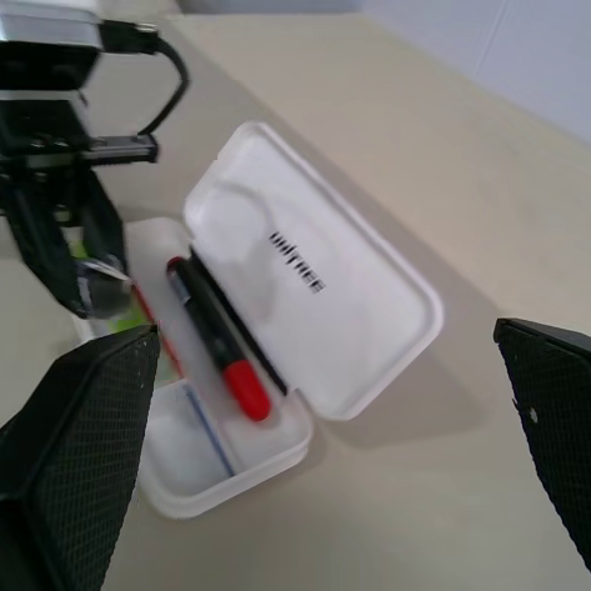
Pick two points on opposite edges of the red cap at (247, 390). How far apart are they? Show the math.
Physical span ≈ 3.5 cm
Edges: (232, 363), (263, 419)
Span in pixels = √((263 - 232)² + (419 - 363)²) = 64 px
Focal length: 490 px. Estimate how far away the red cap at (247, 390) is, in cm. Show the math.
Distance = focal length × physical span / span in pixels = 490 × 3.5 / 64 = 26.8 cm
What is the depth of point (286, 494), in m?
0.252
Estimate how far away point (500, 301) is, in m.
0.392
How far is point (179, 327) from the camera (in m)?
0.310
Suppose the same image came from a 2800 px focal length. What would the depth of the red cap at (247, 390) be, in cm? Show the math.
Distance = focal length × physical span / span in pixels = 2800 × 3.5 / 64 = 153.1 cm
